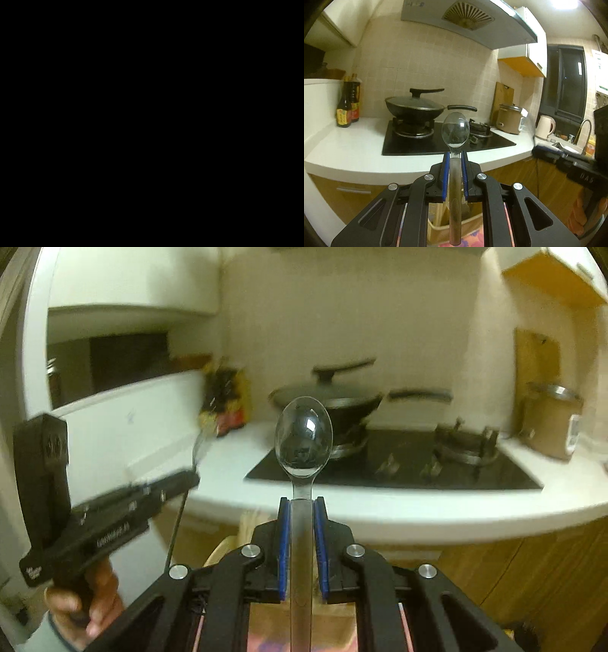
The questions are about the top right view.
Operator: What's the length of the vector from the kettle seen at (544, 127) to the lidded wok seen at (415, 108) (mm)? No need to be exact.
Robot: roughly 1159 mm
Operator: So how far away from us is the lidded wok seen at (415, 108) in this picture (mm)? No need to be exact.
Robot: 439 mm.
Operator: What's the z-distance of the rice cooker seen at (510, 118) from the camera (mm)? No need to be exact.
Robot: That's 911 mm.
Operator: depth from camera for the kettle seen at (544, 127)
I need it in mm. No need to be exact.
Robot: It's roughly 924 mm from the lens.
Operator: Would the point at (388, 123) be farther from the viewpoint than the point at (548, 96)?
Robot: nope
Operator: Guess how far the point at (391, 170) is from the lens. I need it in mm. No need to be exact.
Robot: Depth: 275 mm.
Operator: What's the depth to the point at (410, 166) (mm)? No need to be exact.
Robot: Approximately 316 mm.
